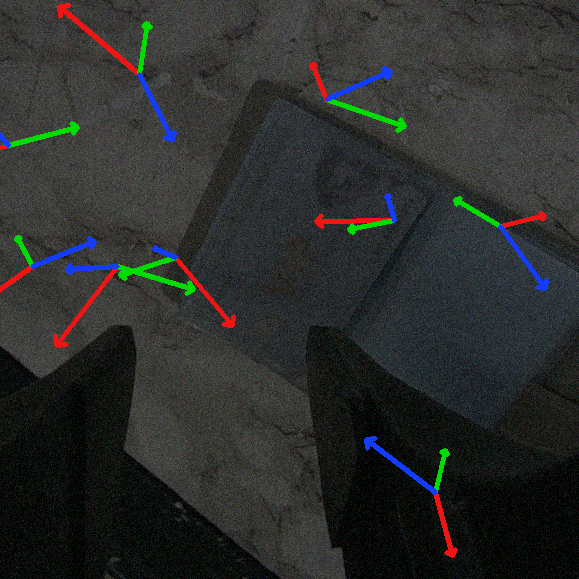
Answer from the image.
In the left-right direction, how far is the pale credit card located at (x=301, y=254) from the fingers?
2.7 centimetres to the right
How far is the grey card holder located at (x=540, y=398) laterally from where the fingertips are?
10.3 centimetres to the right
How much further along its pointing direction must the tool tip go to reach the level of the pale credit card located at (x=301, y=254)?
6.5 centimetres
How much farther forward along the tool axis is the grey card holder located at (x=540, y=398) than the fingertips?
0.8 centimetres
